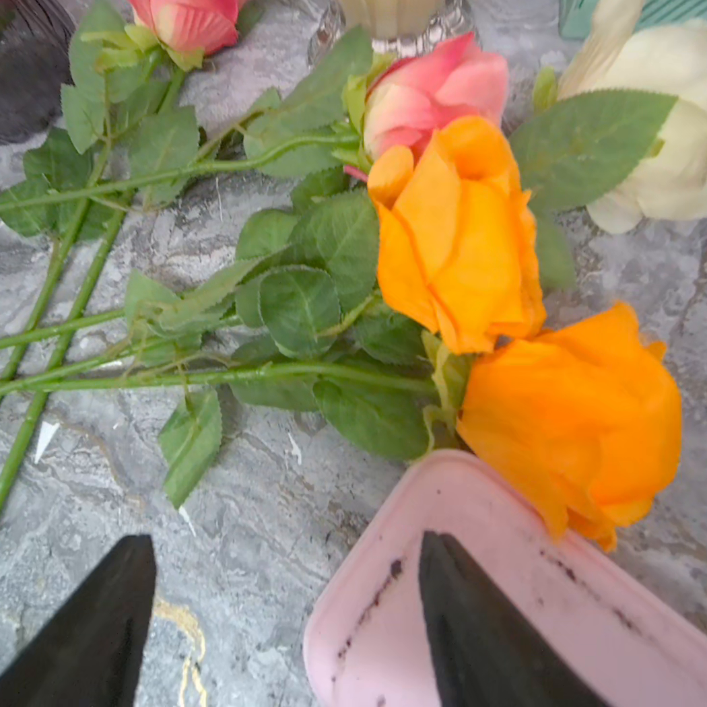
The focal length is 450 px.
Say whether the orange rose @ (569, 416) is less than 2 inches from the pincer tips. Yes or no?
No
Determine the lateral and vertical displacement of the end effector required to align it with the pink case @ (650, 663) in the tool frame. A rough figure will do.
Right 4 inches, down 2 inches
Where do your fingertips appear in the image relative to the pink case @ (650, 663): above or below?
Above
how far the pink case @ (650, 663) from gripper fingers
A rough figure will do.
Roughly 5 inches
